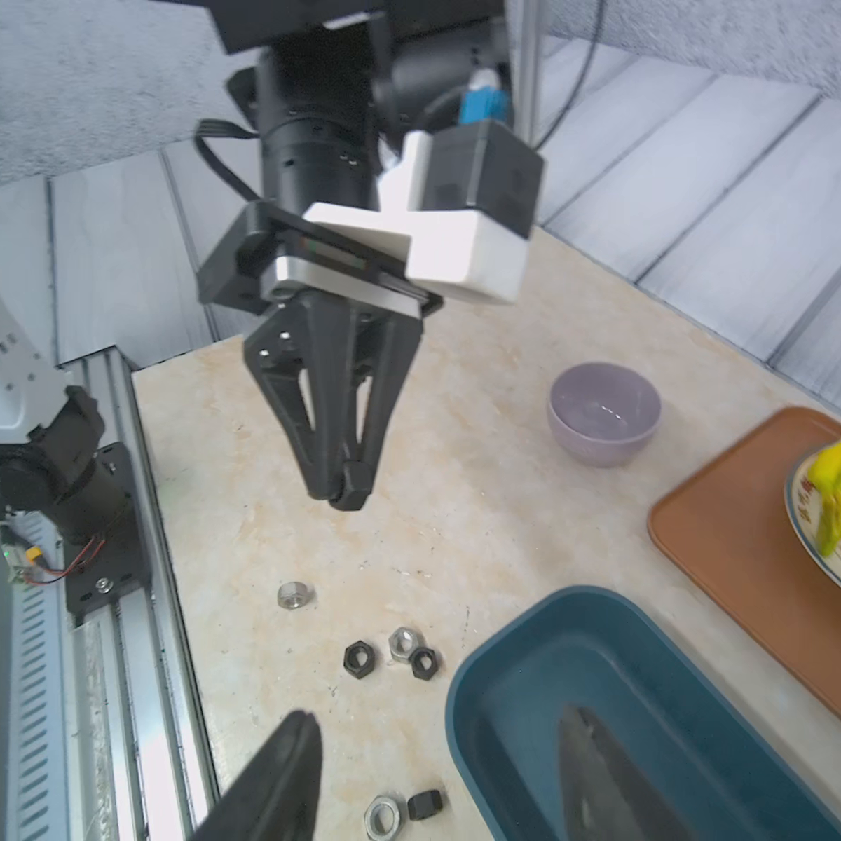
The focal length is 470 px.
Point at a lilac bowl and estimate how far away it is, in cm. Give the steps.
Pixel: (603, 415)
Edge pixels: (569, 454), (632, 369)
Size in pixels = √((632 − 569)² + (454 − 369)²) = 106 px
True size ≈ 11.1 cm
Distance = focal length × true size ÷ size in pixels = 470 × 11.1 ÷ 106 = 49.2 cm
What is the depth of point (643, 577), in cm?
41.7
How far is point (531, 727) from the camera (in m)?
0.352
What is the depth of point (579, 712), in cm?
9.1
